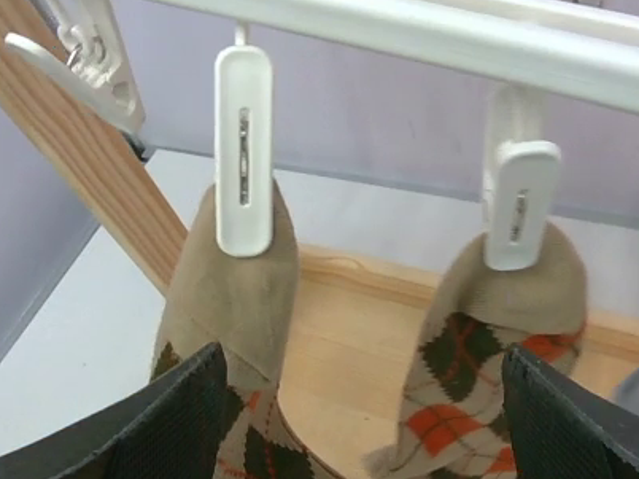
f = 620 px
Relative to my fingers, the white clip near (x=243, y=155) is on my left.
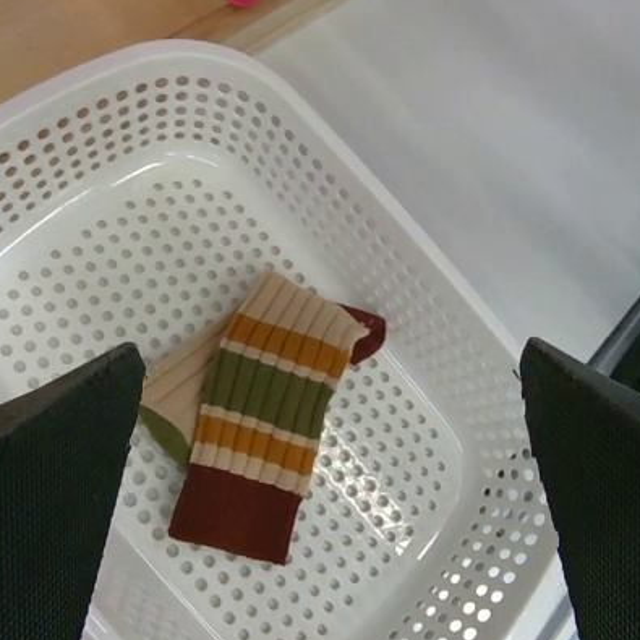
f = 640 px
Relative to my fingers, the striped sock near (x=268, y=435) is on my left.
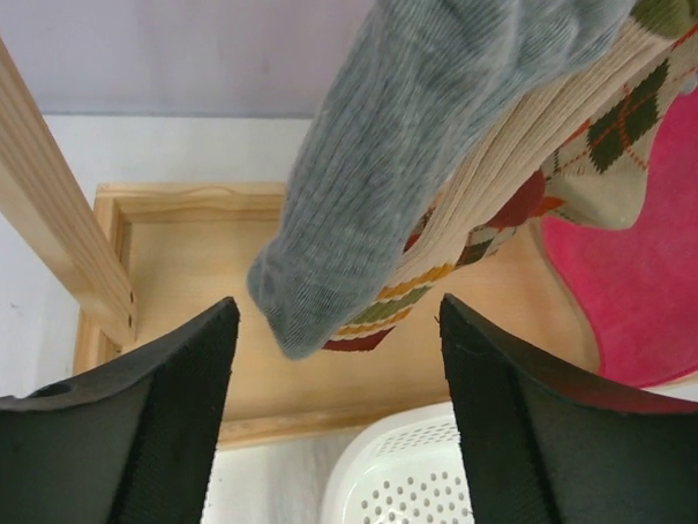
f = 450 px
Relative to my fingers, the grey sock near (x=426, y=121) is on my right.
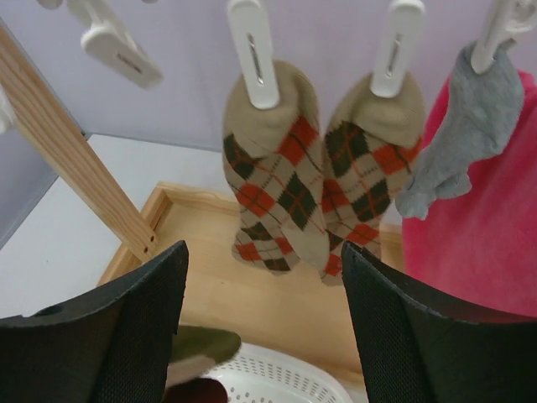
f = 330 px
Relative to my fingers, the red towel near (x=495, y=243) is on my right.
